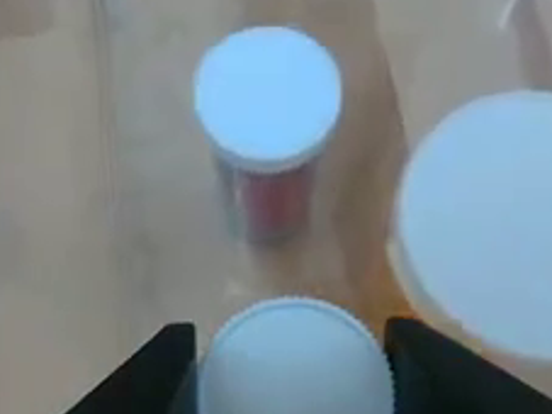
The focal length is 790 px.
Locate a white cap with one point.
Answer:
(293,400)

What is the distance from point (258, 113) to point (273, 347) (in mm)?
52

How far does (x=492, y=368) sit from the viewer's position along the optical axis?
89 millimetres

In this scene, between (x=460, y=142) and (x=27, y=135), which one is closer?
(x=460, y=142)

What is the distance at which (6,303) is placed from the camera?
0.626 feet

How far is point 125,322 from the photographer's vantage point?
0.623 ft

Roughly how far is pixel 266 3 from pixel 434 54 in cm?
4.7

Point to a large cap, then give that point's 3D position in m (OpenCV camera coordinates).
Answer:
(538,225), at (0.040, 0.003, 0.124)

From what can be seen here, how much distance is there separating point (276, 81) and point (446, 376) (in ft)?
0.226

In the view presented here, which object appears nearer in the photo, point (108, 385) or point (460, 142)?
point (108, 385)

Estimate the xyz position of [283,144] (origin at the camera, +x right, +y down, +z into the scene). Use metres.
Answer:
(0.001, -0.011, 0.136)

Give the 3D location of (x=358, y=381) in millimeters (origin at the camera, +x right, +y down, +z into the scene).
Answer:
(10, 21, 97)

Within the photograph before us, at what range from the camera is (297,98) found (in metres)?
0.138

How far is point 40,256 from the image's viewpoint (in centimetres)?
19.5

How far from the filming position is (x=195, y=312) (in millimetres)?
191

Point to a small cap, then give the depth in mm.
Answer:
(268, 96), 138 mm

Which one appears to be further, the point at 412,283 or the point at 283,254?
the point at 283,254

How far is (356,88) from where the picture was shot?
0.688ft

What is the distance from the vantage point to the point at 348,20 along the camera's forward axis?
216 mm

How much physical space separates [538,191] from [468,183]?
0.035 feet
